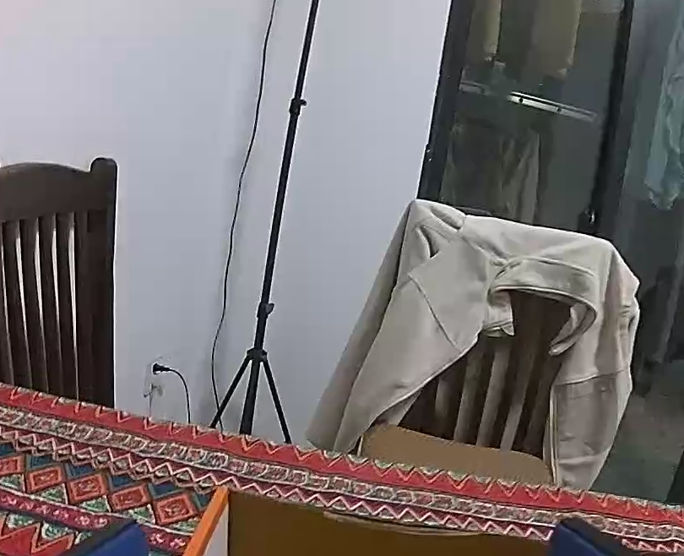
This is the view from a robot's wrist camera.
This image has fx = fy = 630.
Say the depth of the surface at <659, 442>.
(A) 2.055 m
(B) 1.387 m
A
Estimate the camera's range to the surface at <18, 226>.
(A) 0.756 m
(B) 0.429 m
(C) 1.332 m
A
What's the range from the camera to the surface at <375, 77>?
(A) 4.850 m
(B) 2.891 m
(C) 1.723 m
C
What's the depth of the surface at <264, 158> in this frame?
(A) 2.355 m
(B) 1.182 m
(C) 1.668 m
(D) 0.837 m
C
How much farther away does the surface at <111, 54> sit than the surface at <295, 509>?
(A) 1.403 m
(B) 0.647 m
B
